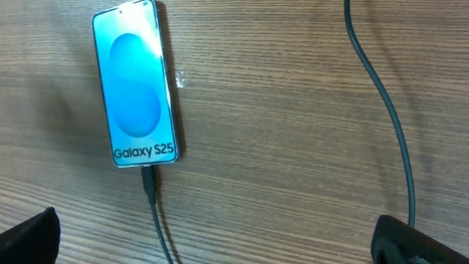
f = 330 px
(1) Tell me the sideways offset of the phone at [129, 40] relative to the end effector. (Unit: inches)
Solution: 3.1 inches left, approximately.
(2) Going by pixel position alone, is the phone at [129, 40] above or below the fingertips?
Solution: The phone at [129, 40] appears above the fingertips in the frame.
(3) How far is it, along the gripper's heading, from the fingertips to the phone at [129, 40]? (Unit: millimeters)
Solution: 219 millimeters more.
